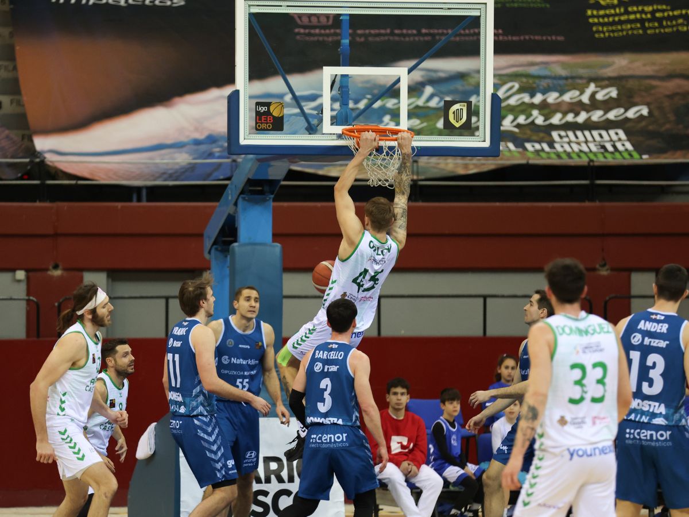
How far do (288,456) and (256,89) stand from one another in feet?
9.76

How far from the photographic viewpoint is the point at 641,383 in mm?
13306

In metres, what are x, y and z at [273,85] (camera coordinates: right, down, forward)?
(-0.58, -1.40, 15.83)

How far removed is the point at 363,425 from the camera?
2458cm

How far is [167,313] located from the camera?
2628 cm

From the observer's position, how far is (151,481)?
669 inches

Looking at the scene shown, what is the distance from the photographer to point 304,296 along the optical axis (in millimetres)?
25296

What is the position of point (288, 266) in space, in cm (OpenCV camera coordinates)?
(-79, 11, 2744)

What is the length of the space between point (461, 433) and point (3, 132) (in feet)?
33.8

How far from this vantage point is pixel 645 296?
2582 centimetres

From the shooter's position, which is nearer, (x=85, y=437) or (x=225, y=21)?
(x=85, y=437)

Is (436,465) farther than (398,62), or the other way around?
(436,465)

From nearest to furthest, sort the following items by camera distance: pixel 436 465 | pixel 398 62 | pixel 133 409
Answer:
pixel 398 62 → pixel 436 465 → pixel 133 409

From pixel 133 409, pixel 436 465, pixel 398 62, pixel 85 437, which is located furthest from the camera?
pixel 133 409

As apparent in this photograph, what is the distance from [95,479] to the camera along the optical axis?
13426 mm

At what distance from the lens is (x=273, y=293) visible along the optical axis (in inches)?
707

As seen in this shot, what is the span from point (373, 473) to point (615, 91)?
51.5 ft

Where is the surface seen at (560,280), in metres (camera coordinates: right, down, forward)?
(1.13, 0.11, 10.17)

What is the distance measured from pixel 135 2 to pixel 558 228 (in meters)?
6.97

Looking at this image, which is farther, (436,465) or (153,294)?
(153,294)

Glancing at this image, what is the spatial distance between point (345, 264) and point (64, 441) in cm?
248

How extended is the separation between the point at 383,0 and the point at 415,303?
40.3 ft

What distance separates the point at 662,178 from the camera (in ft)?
96.5
